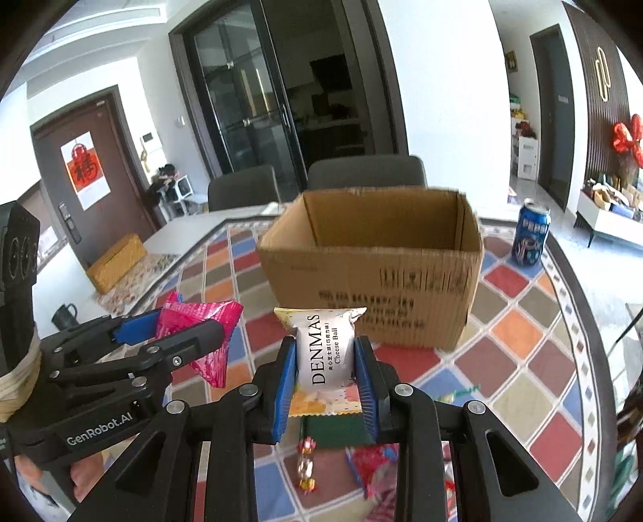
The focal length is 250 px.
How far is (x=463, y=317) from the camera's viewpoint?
0.223 meters

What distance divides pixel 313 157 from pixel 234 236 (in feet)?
8.579

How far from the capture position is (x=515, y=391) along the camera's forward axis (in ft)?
0.655

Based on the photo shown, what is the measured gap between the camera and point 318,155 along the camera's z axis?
2.851m

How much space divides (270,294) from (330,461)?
29.7 centimetres

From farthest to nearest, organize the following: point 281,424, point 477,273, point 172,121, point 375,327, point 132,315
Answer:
1. point 172,121
2. point 132,315
3. point 375,327
4. point 477,273
5. point 281,424

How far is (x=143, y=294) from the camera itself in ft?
1.797

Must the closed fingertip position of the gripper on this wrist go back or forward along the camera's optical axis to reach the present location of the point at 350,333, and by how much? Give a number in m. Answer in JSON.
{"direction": "back", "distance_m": 0.018}

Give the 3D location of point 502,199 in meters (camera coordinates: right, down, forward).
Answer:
(1.026, -0.449, 1.117)

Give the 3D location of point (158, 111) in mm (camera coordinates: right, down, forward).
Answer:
(-1499, -1485, 1467)

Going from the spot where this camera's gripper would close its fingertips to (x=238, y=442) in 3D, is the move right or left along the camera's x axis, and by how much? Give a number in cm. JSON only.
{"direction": "left", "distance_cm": 2.4}

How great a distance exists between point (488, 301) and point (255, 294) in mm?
392

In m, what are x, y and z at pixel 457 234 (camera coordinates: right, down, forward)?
(0.182, -0.058, 0.304)

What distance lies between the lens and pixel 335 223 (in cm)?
37.2

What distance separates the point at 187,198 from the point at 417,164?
6.448 ft

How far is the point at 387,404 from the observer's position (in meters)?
0.070

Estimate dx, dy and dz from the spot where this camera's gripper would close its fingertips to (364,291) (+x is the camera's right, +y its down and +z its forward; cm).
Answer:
(3.8, -2.1, 11.6)

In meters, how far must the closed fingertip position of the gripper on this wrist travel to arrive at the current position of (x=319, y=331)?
0.024

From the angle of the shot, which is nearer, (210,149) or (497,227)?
(497,227)

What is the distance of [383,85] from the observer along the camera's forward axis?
1.023 metres

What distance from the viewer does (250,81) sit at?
125.8 cm

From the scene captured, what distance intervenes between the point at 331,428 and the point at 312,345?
0.173 meters

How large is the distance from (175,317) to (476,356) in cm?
31.4

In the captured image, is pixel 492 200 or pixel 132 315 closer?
pixel 132 315

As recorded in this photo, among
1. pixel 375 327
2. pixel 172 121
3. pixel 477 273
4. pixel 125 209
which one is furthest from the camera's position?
pixel 125 209

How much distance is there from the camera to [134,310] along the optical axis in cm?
49.7

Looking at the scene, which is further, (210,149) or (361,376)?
(210,149)
